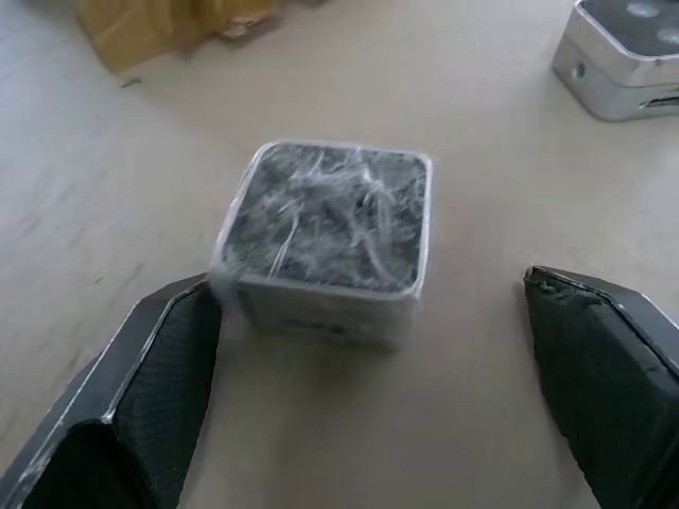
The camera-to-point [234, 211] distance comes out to 3.7 inches.
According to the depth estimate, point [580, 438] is 2.9 inches from the camera.
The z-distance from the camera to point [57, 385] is 3.6 inches.
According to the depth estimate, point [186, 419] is 2.8 inches from the camera.
